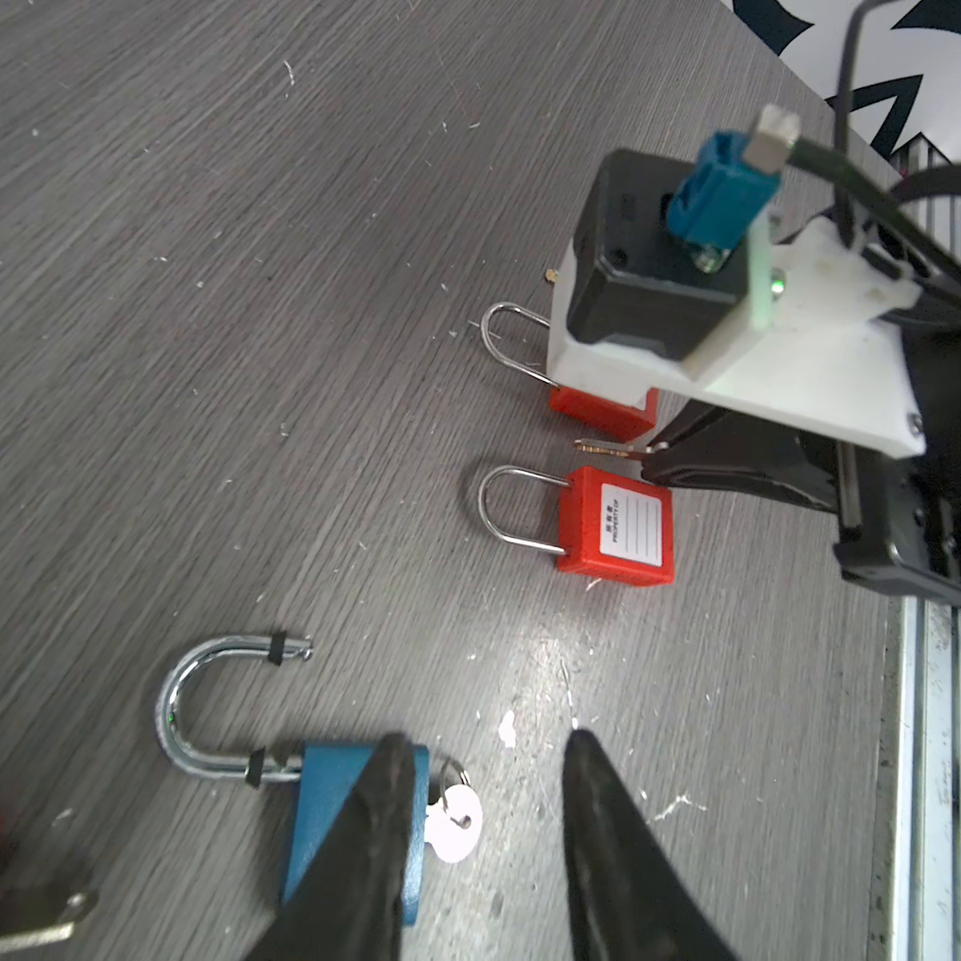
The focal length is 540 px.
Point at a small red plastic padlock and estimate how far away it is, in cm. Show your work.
Position in the image: (616, 512)
Edge pixels: (476, 498), (672, 538)
Apparent size = √((672 - 476)² + (538 - 498)²) = 200 px
True size ≈ 8.3 cm
Distance from the camera = focal length · true size / apparent size = 540 · 8.3 / 200 = 22.4 cm
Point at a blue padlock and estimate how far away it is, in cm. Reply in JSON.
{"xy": [327, 765], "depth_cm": 15.7}
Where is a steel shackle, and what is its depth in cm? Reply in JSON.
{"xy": [258, 769], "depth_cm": 15.4}
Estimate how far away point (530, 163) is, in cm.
28.6
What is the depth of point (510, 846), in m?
0.18
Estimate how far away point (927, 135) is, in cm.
49.8
